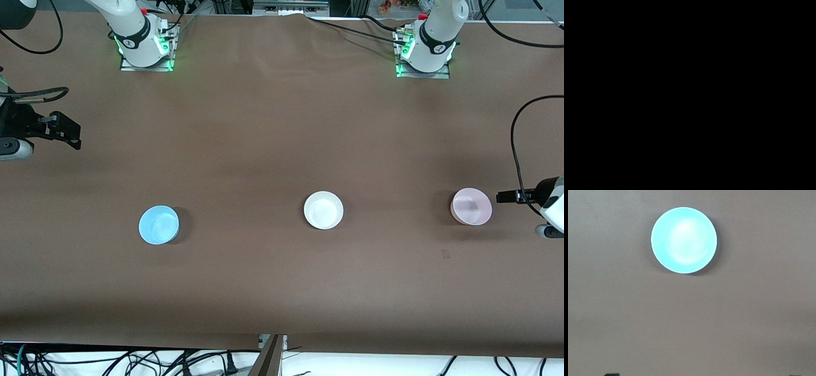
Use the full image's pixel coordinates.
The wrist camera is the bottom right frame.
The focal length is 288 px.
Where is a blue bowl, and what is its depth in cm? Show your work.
Position in the image: (684, 240)
Opposite edges: (684, 207), (684, 274)
Apparent size = 274 − 207 = 67 px
Physical size ≈ 12.6 cm
Depth = focal length × physical size ÷ apparent size = 288 × 12.6 ÷ 67 = 54.2 cm
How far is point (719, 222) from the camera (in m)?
0.564
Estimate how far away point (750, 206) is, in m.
0.560
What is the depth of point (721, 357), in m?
0.598
